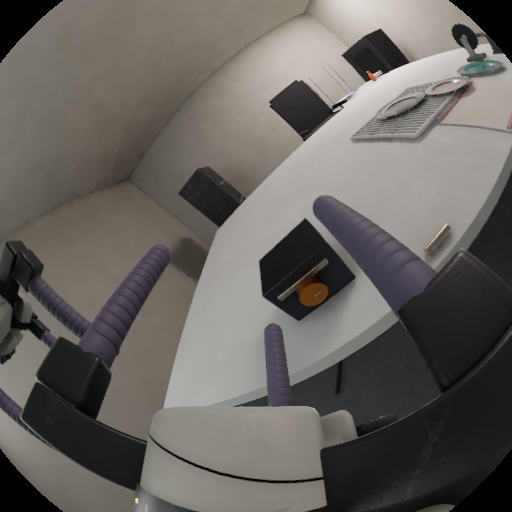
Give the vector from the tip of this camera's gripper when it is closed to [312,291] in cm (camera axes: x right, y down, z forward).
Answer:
(9.8, 5.1, 17.1)

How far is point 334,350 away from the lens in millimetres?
276

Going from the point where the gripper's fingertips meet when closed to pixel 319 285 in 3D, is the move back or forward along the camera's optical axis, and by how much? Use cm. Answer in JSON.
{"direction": "forward", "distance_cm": 16.5}

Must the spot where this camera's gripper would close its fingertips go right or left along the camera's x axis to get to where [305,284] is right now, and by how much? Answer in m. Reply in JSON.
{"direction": "right", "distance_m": 0.086}

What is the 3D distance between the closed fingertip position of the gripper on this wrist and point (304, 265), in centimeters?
19.4

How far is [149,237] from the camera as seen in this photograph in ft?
8.793

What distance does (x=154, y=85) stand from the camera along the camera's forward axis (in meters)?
1.532

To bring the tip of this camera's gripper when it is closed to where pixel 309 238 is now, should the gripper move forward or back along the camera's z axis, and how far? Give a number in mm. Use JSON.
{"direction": "forward", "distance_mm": 202}

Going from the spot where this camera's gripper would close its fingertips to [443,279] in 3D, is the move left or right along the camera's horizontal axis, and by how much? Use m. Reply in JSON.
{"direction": "right", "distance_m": 0.046}

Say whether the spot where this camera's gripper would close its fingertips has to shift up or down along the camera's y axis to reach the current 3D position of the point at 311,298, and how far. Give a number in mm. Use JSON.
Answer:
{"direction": "down", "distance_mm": 64}

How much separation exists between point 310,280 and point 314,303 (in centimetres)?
4.7

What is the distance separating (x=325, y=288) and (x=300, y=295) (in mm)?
45

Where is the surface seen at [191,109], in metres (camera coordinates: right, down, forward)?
(-1.155, -2.623, 2.627)

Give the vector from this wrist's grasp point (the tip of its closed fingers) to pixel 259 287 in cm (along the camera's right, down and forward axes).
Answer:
(1.5, 9.1, 46.7)

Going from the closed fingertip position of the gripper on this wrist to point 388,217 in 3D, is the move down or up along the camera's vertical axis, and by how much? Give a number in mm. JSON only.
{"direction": "up", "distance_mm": 93}

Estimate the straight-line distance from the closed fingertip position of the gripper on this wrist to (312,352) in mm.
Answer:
255

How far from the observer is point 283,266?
0.353 m

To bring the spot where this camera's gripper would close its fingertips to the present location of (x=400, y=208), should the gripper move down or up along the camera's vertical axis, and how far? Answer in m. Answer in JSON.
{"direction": "up", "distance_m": 0.112}

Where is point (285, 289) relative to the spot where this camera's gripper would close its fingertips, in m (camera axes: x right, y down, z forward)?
(0.056, 0.050, 0.196)
